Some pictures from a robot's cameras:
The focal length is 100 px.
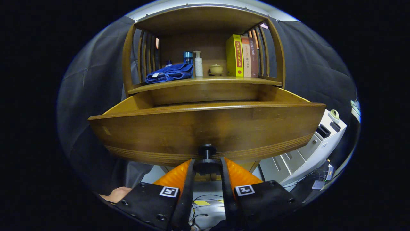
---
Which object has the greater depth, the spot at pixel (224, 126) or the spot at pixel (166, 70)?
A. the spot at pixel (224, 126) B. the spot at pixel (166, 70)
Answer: B. the spot at pixel (166, 70)
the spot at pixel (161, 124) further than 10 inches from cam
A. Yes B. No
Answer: B. No
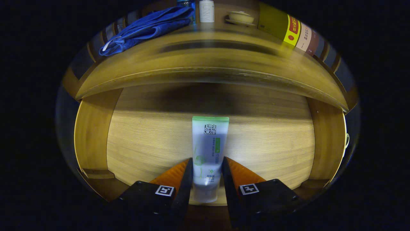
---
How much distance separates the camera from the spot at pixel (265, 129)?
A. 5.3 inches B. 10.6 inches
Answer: A. 5.3 inches
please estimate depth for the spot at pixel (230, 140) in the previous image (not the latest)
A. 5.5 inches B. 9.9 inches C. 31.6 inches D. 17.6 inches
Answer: A. 5.5 inches
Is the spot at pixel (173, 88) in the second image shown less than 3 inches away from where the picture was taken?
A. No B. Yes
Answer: A. No
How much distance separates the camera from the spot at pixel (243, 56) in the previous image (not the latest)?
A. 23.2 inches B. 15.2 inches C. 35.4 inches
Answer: B. 15.2 inches
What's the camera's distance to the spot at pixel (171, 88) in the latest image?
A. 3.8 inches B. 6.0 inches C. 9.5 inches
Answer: B. 6.0 inches
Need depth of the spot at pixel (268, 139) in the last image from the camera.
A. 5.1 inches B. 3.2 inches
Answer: A. 5.1 inches
